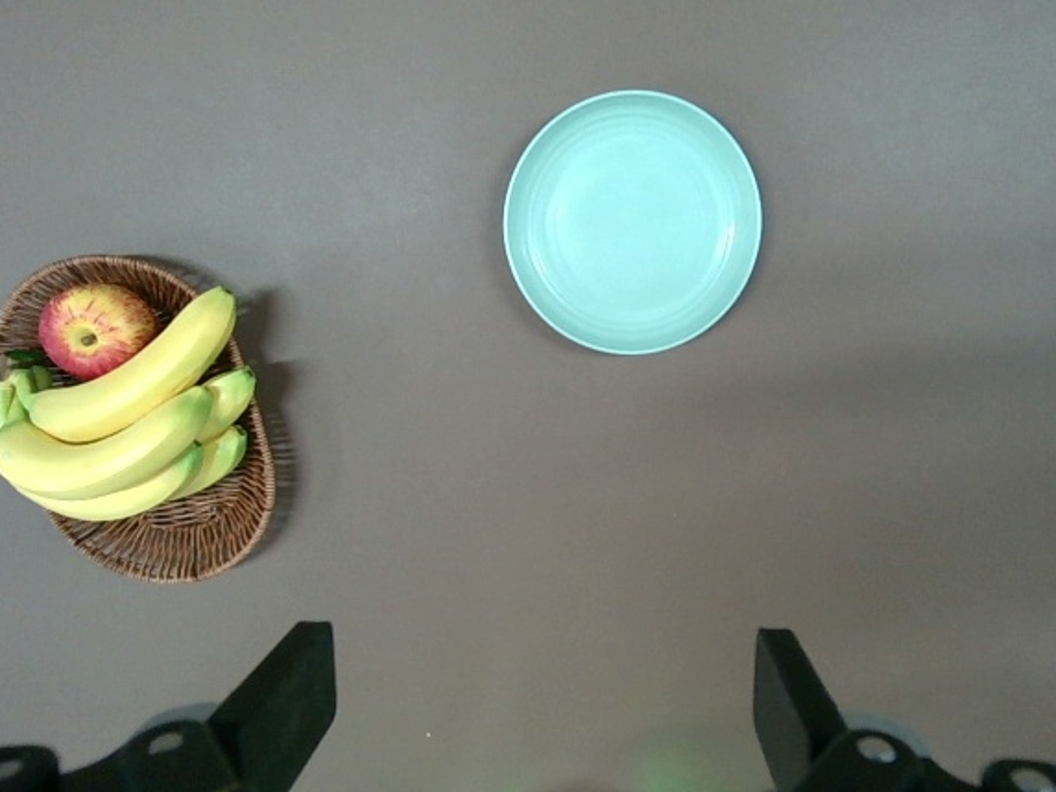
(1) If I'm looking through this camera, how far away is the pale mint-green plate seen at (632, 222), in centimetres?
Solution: 57.0 centimetres
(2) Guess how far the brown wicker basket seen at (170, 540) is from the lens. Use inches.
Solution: 24.4 inches
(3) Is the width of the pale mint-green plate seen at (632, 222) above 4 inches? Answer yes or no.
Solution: yes
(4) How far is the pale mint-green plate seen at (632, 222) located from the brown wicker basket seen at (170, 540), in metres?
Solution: 0.481 metres
